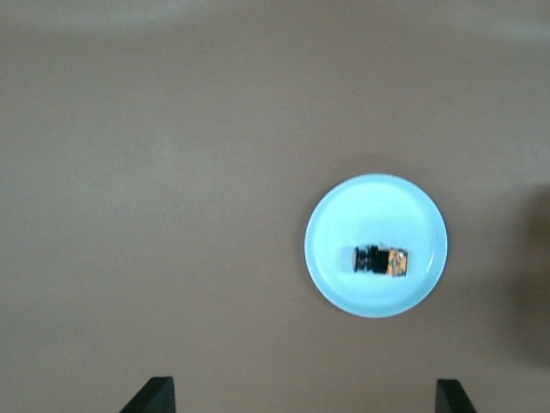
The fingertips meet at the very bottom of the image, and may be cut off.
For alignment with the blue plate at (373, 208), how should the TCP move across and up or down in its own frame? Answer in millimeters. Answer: Right 63 millimetres, up 61 millimetres
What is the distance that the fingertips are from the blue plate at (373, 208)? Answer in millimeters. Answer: Approx. 442 millimetres
